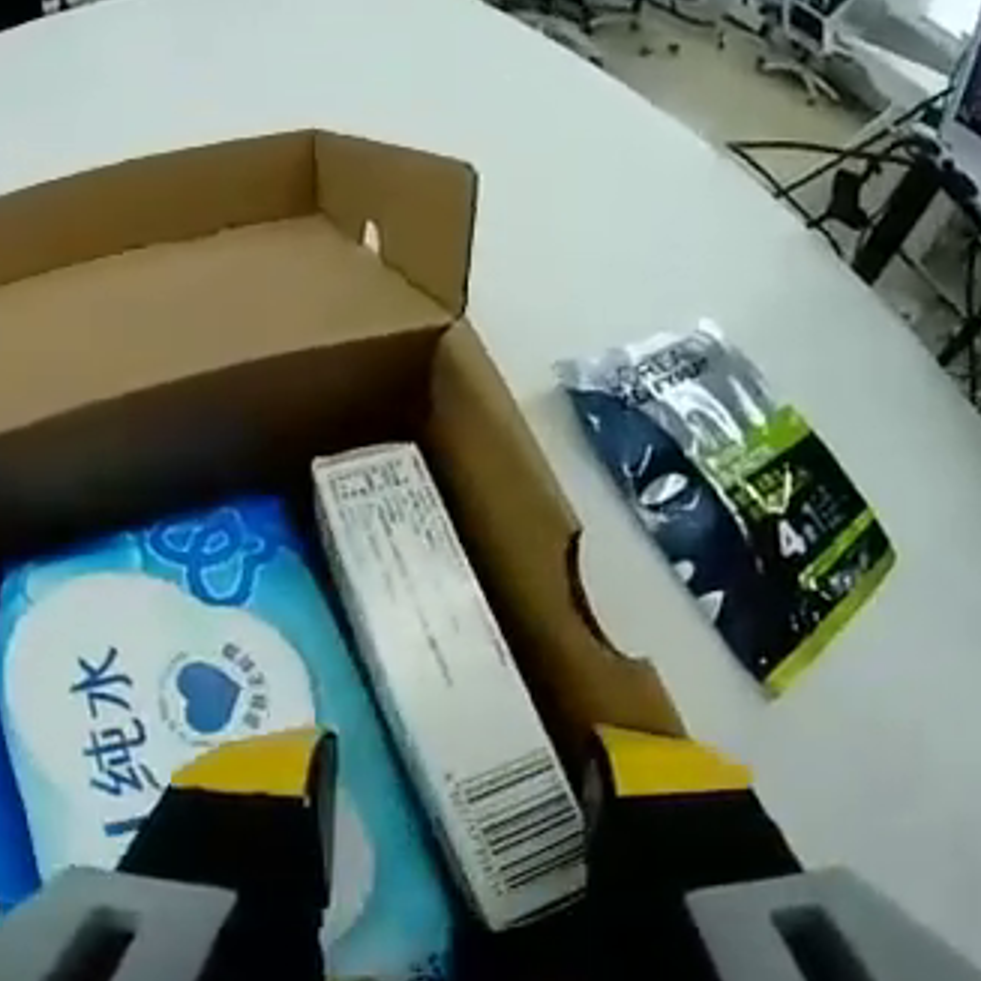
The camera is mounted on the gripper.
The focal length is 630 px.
Confirm or deny: the slim white barcoded carton near column 448, row 685 is wider than 6.4 cm.
Answer: no
